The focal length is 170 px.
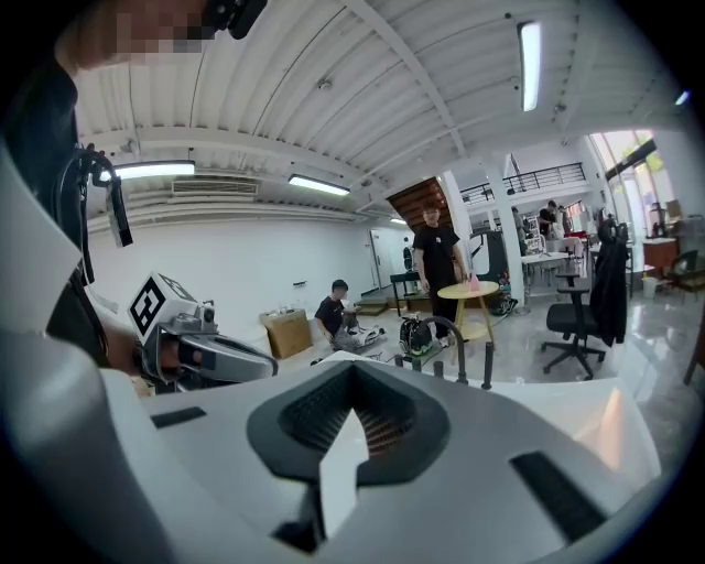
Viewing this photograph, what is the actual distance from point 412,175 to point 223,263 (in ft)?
12.415

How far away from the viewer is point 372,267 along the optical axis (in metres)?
5.164

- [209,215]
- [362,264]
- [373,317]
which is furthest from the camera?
[362,264]

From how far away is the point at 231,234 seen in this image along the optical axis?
254.1 centimetres

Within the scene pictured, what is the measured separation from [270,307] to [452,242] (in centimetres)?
309.8

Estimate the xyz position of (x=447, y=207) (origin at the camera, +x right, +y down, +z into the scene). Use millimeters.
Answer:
(2234, -1647, 3451)

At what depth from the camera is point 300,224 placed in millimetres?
3560

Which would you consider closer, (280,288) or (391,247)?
(280,288)

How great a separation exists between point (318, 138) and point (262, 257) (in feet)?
7.356

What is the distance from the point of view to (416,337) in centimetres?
160.6

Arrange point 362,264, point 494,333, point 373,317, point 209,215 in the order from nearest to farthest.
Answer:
point 494,333 < point 209,215 < point 373,317 < point 362,264

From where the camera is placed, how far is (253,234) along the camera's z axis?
9.302 feet

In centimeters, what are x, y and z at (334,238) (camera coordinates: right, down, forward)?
(-49.2, -100.5, 421.6)

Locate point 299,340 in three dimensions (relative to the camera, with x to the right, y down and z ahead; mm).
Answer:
(-840, 989, 2410)

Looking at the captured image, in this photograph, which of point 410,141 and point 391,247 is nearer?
point 410,141

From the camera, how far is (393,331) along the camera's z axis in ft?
8.332

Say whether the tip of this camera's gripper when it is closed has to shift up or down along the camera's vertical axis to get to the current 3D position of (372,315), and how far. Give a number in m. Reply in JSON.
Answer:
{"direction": "down", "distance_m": 0.775}

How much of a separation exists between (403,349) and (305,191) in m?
3.184

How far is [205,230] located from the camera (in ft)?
7.256

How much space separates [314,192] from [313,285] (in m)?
1.989

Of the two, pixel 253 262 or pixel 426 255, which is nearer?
pixel 426 255

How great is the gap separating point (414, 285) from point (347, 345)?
2.395 m

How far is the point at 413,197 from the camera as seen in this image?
3597mm

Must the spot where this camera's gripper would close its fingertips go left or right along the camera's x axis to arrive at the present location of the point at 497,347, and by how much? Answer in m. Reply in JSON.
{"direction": "right", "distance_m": 1.531}

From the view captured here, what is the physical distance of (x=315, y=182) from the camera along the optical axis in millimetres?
2211

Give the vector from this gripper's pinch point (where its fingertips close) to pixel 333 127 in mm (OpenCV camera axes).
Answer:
(-235, -1866, 1487)

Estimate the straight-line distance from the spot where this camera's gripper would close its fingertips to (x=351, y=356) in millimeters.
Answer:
988
